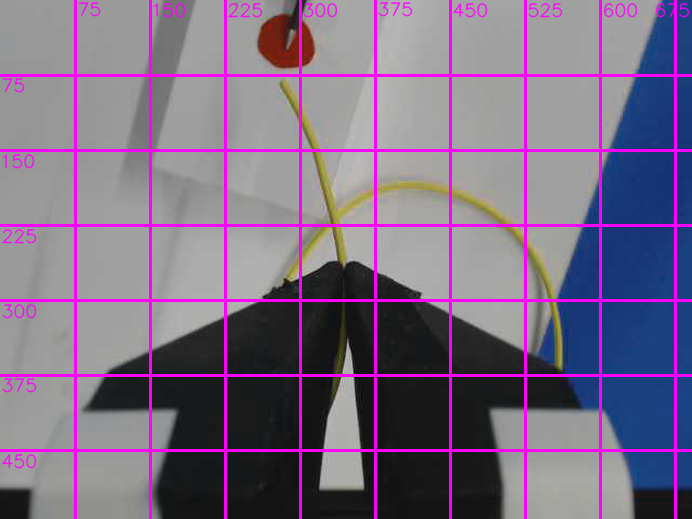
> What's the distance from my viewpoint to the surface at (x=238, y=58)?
20.4 centimeters.
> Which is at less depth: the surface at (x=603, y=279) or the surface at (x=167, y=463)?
The surface at (x=167, y=463).
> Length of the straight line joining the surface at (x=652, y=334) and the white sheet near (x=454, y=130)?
10.7 centimeters.
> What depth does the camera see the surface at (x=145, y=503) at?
6.3 centimeters.
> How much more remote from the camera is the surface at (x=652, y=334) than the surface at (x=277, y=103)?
4.5 centimeters.
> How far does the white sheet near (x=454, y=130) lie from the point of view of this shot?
22.6 centimeters.
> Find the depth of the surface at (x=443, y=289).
23.4 centimeters.
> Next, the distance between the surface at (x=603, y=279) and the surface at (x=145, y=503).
21.7 centimeters.
